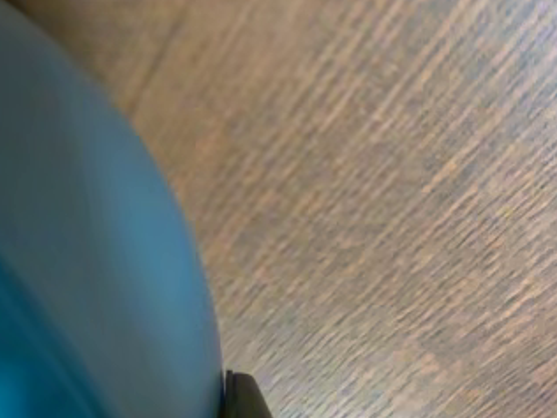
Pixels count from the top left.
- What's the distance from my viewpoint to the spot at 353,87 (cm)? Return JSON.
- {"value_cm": 13.6}
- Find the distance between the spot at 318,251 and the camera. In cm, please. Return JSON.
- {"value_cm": 15.5}
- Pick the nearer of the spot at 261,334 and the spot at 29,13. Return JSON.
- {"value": "spot at 29,13"}
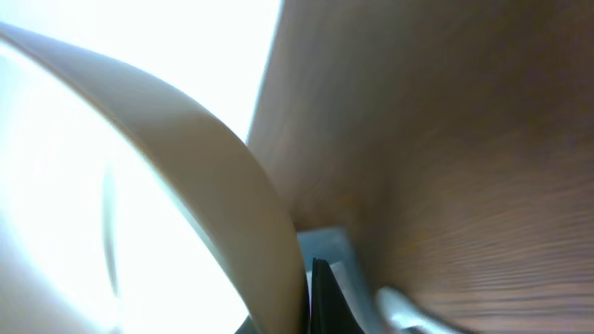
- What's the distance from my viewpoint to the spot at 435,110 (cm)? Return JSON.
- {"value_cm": 22.8}
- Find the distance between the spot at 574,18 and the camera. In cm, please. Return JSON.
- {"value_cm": 14.4}
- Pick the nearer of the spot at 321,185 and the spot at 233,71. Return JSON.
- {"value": "spot at 321,185"}
